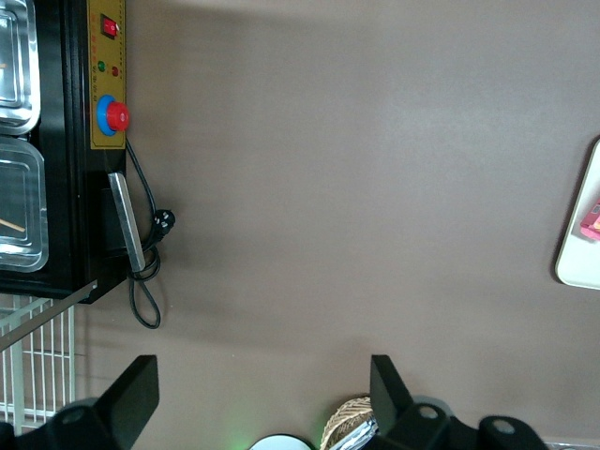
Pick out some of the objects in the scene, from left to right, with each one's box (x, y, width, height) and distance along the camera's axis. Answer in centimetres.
1. clear plastic container: [0, 137, 48, 135], 48.4 cm
2. white wire rack: [0, 295, 76, 139], 70.0 cm
3. wicker basket: [320, 397, 52, 53], 64.5 cm
4. white tray: [556, 141, 44, 149], 60.1 cm

